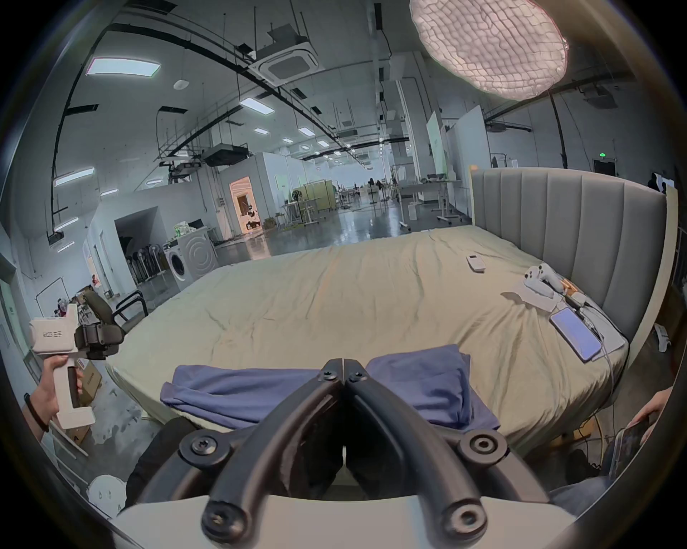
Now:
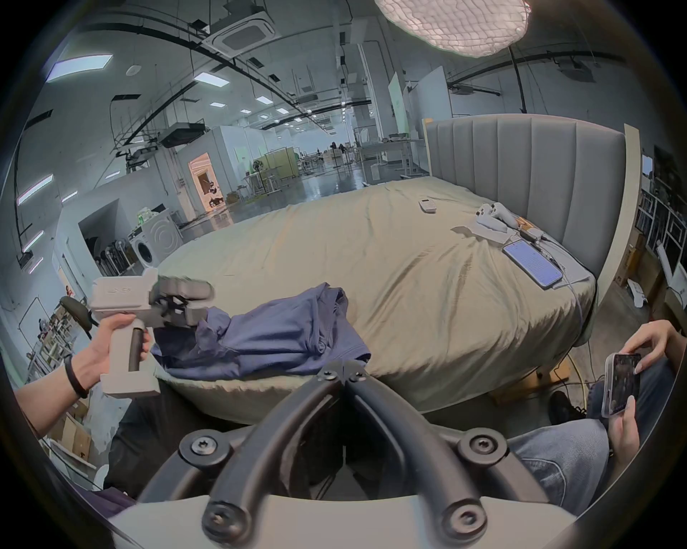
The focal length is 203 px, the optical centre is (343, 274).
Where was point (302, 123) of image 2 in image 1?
[341, 156]
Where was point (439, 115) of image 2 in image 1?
[478, 159]
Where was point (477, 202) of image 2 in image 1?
[523, 260]
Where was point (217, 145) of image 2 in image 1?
[258, 170]
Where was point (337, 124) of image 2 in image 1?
[374, 160]
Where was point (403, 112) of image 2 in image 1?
[441, 151]
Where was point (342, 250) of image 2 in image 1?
[392, 311]
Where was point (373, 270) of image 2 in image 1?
[426, 339]
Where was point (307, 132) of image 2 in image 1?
[345, 166]
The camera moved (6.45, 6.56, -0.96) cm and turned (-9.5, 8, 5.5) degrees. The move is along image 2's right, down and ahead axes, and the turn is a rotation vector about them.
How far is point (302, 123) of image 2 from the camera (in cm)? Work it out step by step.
Match in image 1: (341, 156)
Lens distortion: too large to triangulate
Estimated depth ≈ 576.8 cm
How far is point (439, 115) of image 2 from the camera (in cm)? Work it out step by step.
Match in image 1: (478, 159)
Lens distortion: too large to triangulate
Estimated depth ≈ 212.9 cm
